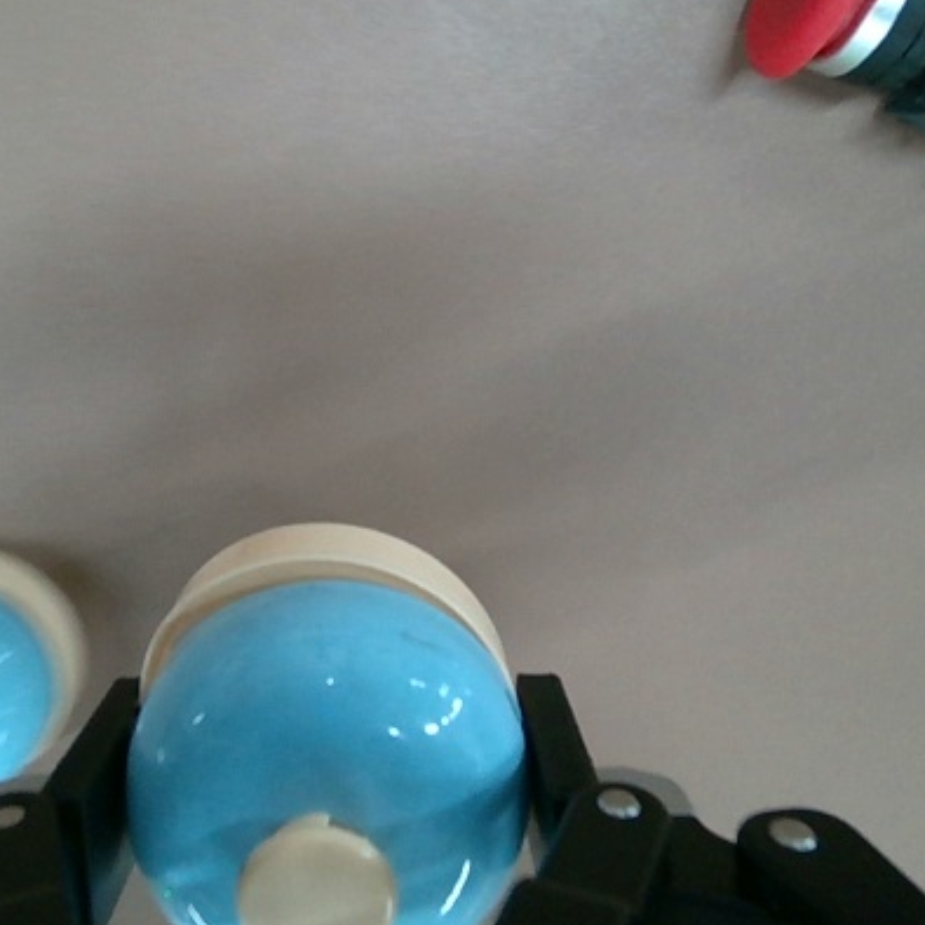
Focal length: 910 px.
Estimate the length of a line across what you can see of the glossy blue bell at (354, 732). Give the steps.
True size ≈ 5.4 cm
Opposite edges: (134, 732), (522, 732)
Size in pixels = 522 − 134 = 388 px
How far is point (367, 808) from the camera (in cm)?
11.2
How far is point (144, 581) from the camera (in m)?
0.237
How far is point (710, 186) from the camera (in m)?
0.211
